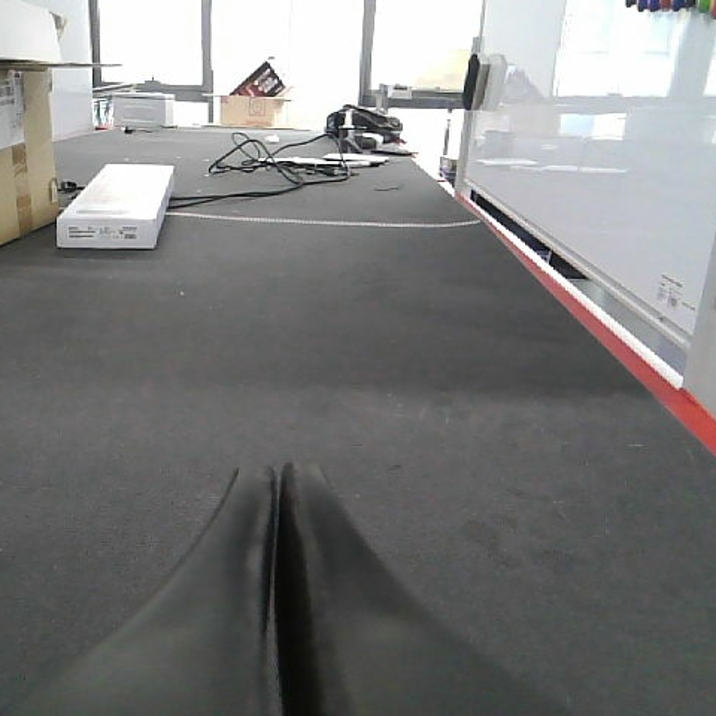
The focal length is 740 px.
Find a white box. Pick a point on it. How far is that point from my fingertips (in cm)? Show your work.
Where the fingertips would meet: at (278, 518), depth ≈ 12.0 cm
White box: at (118, 212), depth ≈ 108.4 cm
Ahead = object depth - fingertip depth = 108.4 - 12.0 = 96.4 cm
Right of the fingertips ≈ -23.3 cm
Down from the fingertips ≈ -20.8 cm
Straight-line distance = √(ahead² + right² + down²) = √(96.4² + (-23.3)² + (-20.8)²) = 101.3 cm
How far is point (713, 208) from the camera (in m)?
0.637
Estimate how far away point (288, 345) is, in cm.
72.2
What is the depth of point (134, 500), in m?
0.458
